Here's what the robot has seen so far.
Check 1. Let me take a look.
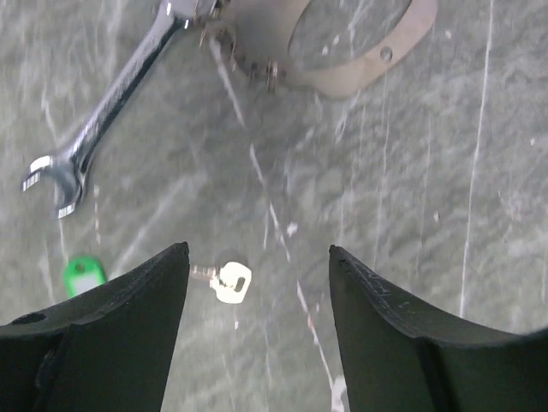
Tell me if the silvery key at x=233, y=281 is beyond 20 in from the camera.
no
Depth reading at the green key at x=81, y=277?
~9.0 in
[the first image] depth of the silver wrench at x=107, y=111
~8.8 in
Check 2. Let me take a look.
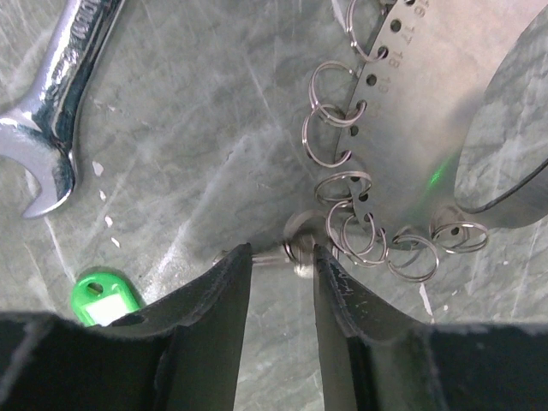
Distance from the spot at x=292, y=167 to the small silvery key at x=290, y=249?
~1.4 in
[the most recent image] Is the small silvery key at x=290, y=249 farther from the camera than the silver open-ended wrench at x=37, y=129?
yes
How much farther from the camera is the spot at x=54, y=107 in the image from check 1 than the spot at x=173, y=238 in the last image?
2.7 in
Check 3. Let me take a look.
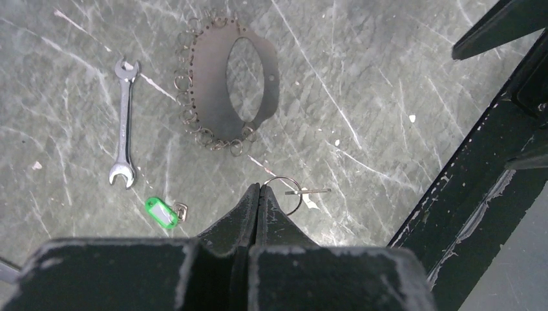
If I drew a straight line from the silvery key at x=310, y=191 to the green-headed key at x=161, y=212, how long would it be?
~7.7 in
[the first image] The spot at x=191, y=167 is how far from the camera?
~9.4 in
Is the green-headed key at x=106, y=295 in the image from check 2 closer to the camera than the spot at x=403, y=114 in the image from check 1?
yes
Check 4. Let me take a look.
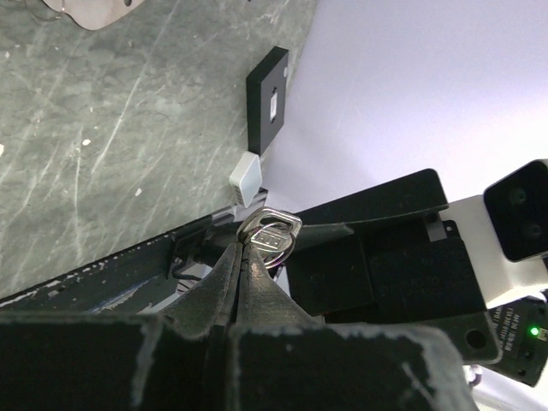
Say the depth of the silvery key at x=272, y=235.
~6.1 in
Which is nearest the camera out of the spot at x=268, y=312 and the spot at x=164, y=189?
the spot at x=268, y=312
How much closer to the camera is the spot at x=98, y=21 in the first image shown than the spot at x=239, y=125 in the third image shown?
5.9 in
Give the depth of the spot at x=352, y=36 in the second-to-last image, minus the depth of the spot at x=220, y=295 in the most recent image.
11.2 in
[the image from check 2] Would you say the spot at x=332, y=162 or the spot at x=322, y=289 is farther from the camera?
the spot at x=332, y=162
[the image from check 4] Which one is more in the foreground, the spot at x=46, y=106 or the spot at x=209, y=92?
the spot at x=46, y=106
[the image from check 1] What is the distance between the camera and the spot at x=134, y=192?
~9.2 in
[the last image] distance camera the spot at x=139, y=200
~16.5 in
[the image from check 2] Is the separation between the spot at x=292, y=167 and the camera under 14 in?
yes
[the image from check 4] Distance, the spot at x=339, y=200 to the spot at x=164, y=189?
~12.6 in
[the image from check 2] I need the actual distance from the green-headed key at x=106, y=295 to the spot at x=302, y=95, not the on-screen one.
~4.3 in
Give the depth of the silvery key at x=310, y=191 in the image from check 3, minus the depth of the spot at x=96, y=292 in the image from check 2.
8.4 in
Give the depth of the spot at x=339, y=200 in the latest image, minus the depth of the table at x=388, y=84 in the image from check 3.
-7.1 in
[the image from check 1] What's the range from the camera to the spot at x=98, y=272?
~9.1 in
